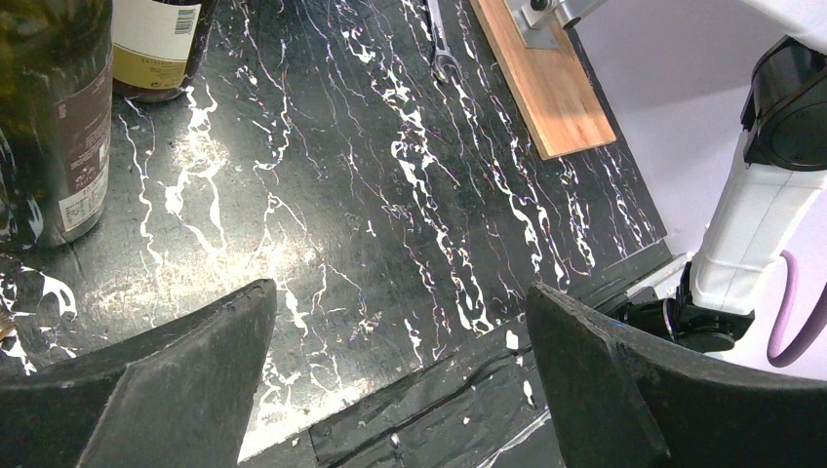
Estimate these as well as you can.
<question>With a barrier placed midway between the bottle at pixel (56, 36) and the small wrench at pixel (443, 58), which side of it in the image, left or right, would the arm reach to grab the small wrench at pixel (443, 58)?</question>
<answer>right</answer>
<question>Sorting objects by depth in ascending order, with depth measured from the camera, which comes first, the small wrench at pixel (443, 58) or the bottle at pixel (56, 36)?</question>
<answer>the bottle</answer>
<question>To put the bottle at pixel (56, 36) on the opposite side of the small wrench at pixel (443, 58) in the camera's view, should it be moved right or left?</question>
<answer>right</answer>
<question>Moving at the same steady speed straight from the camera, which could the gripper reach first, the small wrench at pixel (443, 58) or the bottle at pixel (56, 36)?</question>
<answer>the bottle</answer>
